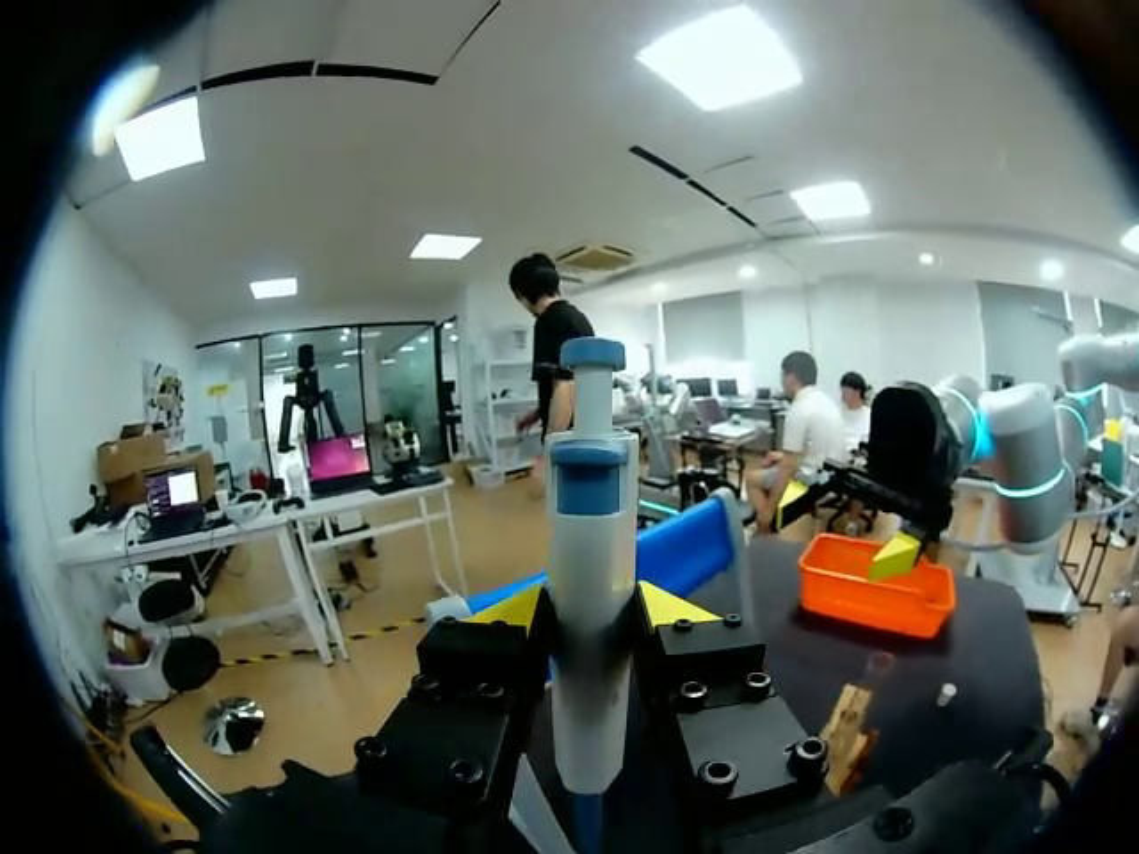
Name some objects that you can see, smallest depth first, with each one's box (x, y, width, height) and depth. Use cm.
1. laptop: [306, 434, 68, 64]; 161.8 cm
2. laptop: [692, 399, 66, 40]; 270.5 cm

